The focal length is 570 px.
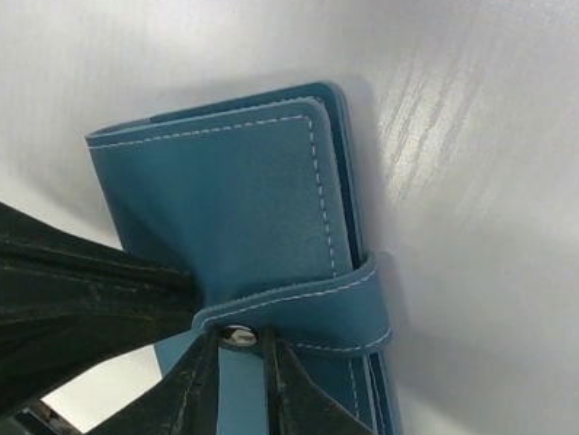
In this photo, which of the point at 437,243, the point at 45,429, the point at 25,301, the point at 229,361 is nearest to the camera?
the point at 25,301

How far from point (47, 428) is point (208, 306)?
0.161m

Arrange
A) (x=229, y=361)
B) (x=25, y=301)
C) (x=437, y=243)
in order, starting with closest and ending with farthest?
1. (x=25, y=301)
2. (x=437, y=243)
3. (x=229, y=361)

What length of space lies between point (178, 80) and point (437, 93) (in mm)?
69

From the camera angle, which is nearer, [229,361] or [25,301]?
[25,301]

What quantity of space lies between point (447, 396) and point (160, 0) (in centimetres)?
12.6

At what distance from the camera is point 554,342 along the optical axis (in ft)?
0.420

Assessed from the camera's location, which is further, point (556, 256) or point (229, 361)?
point (229, 361)

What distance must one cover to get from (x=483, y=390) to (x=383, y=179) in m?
0.058

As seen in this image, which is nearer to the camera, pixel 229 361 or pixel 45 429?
pixel 229 361

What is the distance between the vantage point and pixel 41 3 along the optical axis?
172mm

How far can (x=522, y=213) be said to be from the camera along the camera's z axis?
0.123m

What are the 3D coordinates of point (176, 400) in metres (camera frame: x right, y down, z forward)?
(-0.020, 0.032, 0.097)

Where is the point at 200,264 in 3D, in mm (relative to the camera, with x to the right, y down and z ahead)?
(-24, 13, 153)

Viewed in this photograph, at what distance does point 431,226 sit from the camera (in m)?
0.134

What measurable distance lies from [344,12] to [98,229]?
0.111 metres

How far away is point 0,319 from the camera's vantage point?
0.354 ft

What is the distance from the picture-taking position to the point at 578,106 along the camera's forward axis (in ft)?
0.370

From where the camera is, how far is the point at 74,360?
0.473 feet

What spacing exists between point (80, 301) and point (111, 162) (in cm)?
4.5

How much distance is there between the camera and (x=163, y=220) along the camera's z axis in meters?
0.153

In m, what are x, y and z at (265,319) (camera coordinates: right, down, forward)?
(-0.006, 0.026, 0.146)

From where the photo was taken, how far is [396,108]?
0.130 meters
